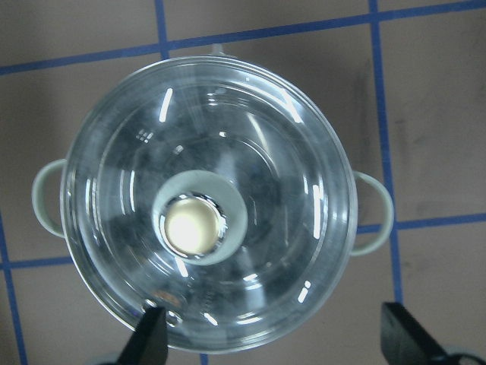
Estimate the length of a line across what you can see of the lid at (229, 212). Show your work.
True size ≈ 25.5 cm
Edges: (75, 141), (344, 266)
Size in the image = √((344 − 75)² + (266 − 141)²) = 297 px
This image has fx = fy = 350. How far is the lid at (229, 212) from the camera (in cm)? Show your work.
Depth = focal length × true size / size in the image = 350 × 25.5 / 297 = 30.1 cm
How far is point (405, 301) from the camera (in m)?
0.434
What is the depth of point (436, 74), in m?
0.407
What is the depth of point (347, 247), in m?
0.294
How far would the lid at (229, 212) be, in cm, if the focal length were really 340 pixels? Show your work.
Depth = focal length × true size / size in the image = 340 × 25.5 / 297 = 29.2 cm
